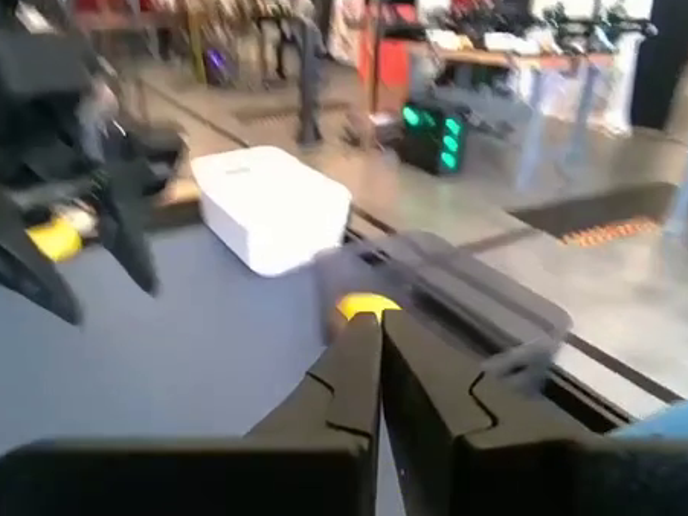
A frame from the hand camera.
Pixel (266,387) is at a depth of 0.4 m.
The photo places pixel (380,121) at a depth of 4.3 m.
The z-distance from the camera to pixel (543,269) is 2.4 m.
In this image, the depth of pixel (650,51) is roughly 4.2 m.
